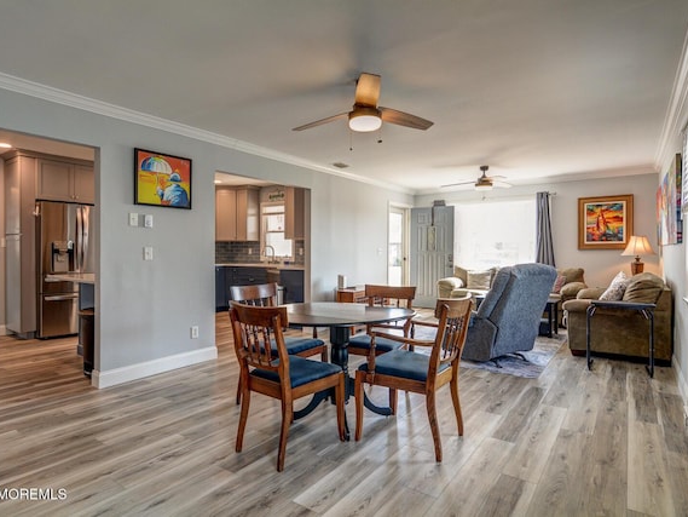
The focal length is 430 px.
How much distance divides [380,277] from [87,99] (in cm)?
521

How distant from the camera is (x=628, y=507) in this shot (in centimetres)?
194

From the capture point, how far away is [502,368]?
4250 mm

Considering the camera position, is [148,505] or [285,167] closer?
[148,505]

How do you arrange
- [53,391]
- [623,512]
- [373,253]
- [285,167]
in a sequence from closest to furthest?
[623,512] → [53,391] → [285,167] → [373,253]

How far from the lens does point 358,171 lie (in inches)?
256

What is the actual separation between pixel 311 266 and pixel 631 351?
149 inches

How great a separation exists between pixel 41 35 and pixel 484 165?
5.23 metres

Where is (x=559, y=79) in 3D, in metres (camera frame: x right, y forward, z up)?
(1.55, 3.11, 1.29)

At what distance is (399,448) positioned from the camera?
2504mm

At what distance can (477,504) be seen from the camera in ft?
6.41

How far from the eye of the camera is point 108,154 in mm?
3623

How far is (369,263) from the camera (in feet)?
23.7

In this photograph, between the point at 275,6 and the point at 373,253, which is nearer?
the point at 275,6

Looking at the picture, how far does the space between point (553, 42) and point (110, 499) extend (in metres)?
3.41

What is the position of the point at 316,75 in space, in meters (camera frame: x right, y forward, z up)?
(-0.20, 2.98, 1.28)

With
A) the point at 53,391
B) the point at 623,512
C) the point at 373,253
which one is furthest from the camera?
the point at 373,253

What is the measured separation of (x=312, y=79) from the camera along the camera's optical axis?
3.04 meters

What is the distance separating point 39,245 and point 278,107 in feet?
12.9

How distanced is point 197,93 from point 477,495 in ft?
10.8

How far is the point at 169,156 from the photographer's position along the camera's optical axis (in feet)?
13.3

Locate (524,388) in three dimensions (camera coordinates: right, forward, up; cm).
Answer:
(153, 366, -110)

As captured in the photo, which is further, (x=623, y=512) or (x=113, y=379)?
(x=113, y=379)
